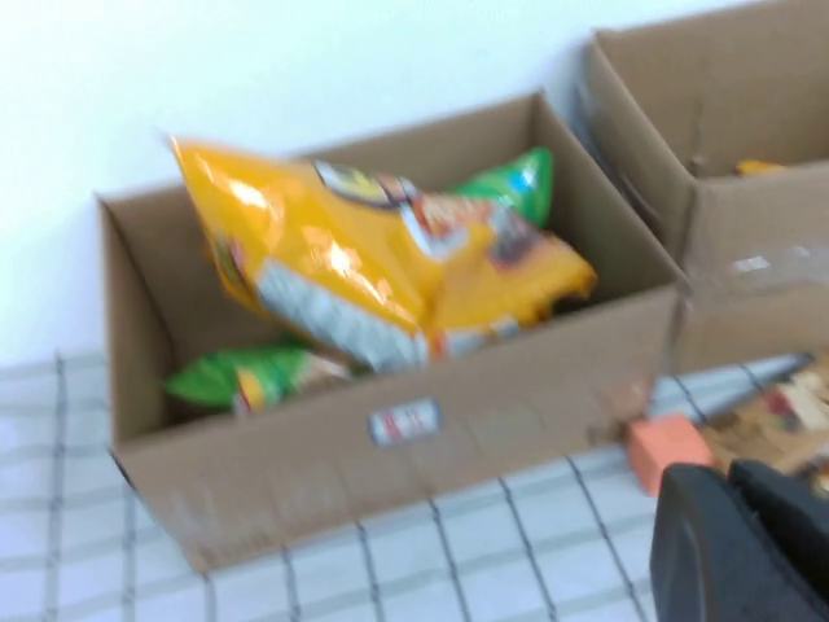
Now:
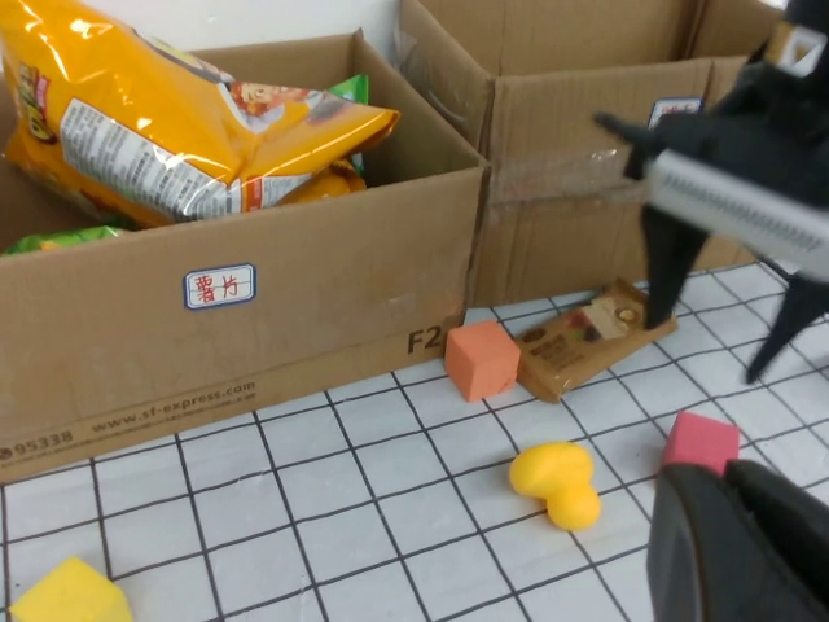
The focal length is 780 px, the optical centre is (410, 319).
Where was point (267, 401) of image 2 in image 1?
[442, 489]
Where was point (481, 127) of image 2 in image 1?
[679, 227]
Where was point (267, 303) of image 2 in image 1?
[447, 420]
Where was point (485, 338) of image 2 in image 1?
[670, 437]
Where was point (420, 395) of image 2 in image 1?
[598, 486]
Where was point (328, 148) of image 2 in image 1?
[514, 300]
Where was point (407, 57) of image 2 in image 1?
[593, 117]
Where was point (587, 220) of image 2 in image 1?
[794, 301]
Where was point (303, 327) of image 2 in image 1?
[481, 433]
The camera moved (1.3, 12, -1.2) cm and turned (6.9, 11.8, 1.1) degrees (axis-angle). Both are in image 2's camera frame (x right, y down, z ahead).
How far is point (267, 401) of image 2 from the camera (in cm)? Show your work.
Match in image 1: (442, 489)
Lens distortion: small
Without the rotation = (442, 489) rotated by (-6.9, -11.8, -1.1) degrees = (283, 595)
Disparity in y = 595 - 401 = 194 px
Pixels from centre = 595 - 319 = 276 px
Depth = (focal length × move down - pixels from centre × move ahead) / disparity = (780 × 12 - 276 × (-1.2)) / 194 = (9360 - (-331.2)) / 194 = 9691.2 / 194 = 50.0 cm
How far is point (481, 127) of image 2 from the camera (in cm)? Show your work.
Match in image 1: (679, 227)
Lens distortion: small
Without the rotation = (679, 227) rotated by (-6.9, -11.8, -1.1) degrees = (507, 320)
Disparity in y = 320 - 127 = 193 px
Pixels from centre = 320 - 319 = 1 px
Depth = (focal length × move down - pixels from centre × move ahead) / disparity = (780 × 12 - 1 × (-1.2)) / 193 = (9360 - (-1.2)) / 193 = 9361.2 / 193 = 48.5 cm
